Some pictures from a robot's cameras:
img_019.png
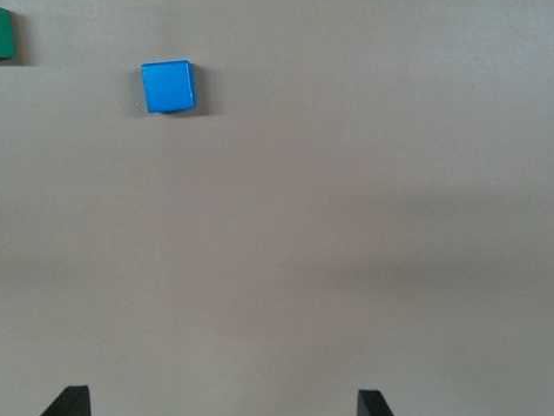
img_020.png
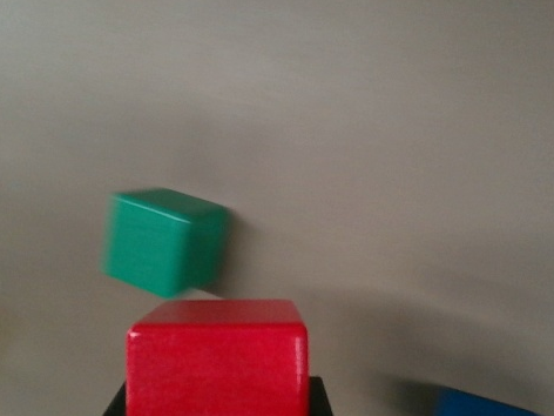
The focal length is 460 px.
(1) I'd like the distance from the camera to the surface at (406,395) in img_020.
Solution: Depth: 24.5 cm.
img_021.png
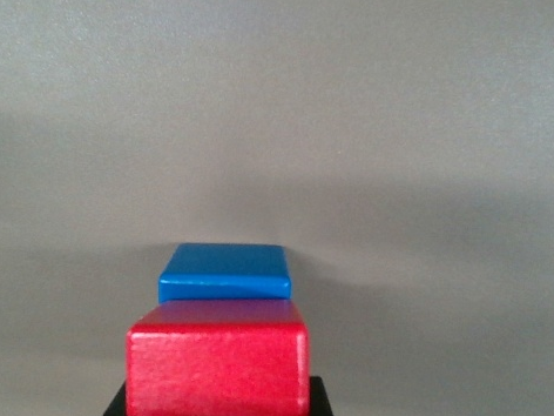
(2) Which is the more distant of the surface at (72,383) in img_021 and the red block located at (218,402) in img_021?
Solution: My answer is the surface at (72,383) in img_021.
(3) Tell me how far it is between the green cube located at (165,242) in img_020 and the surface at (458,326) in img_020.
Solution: My estimate is 15.7 cm.
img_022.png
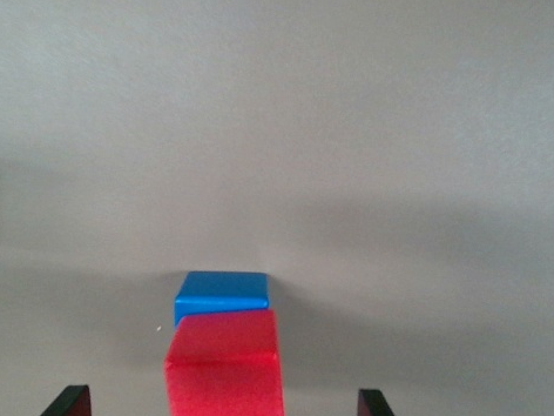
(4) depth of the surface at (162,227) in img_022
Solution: Looks like 26.8 cm.
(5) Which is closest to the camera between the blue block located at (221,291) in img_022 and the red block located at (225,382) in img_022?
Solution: Pretty sure it's the red block.
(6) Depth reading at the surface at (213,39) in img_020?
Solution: 26.5 cm or so.
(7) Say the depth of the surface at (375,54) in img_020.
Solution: About 23.6 cm from the camera.
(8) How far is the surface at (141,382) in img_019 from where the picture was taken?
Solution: It's about 61.4 cm away.
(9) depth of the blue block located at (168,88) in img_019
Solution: Roughly 47.4 cm from the viewpoint.
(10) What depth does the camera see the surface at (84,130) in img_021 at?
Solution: 19.5 cm from the camera.
